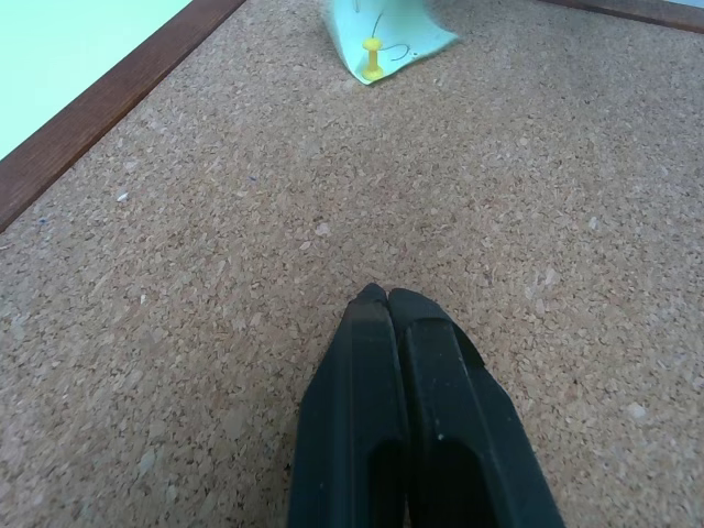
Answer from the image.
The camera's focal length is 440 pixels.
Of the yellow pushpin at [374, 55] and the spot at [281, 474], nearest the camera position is the spot at [281, 474].
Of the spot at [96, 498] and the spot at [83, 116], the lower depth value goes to the spot at [96, 498].
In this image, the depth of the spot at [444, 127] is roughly 14.1 cm.
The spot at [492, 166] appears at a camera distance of 13.2 cm.
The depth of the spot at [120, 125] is 13.7 cm.
